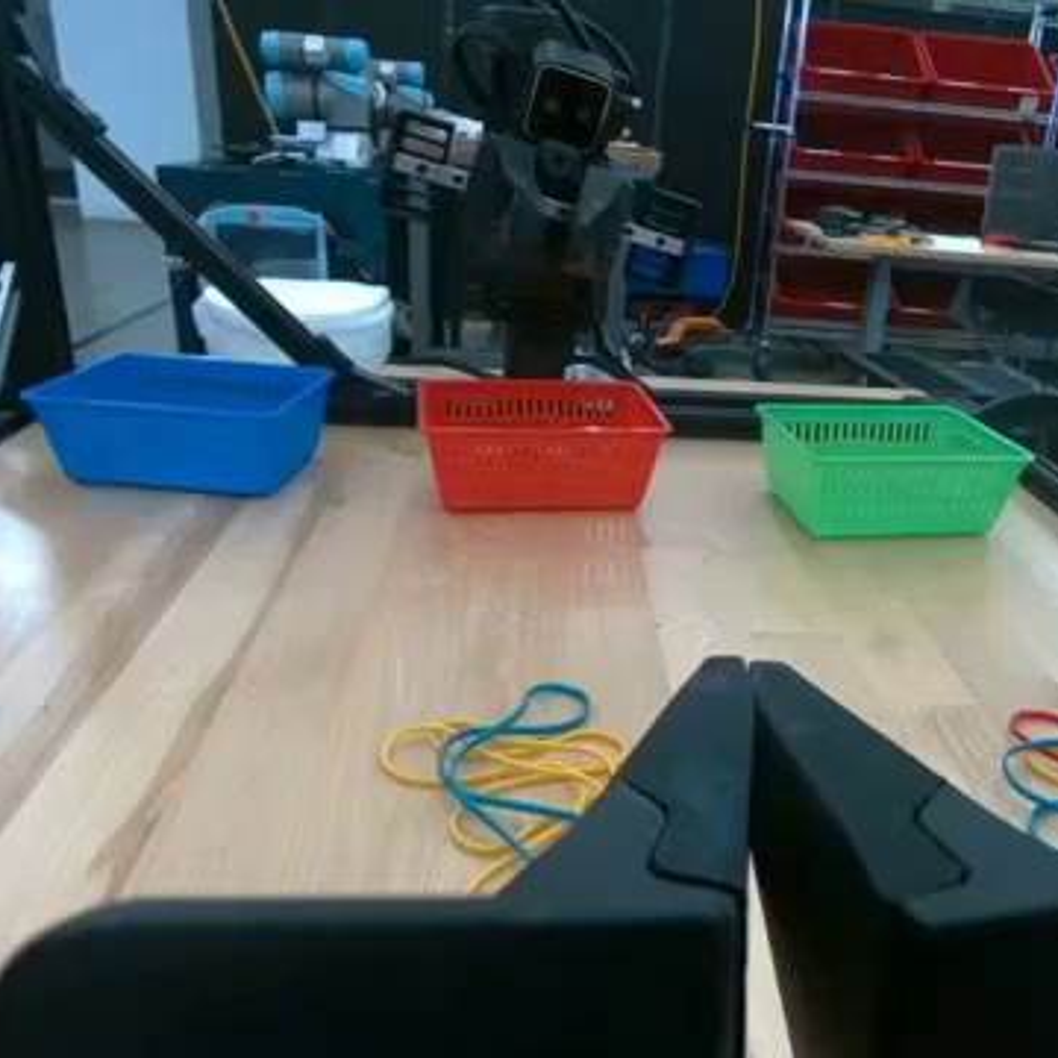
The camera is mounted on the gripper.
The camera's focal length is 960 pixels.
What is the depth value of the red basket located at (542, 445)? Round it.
approximately 22 inches
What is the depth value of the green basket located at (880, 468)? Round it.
approximately 22 inches
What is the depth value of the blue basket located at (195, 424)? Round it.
approximately 22 inches
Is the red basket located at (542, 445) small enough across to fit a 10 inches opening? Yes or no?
yes
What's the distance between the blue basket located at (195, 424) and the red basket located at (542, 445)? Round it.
approximately 8 inches
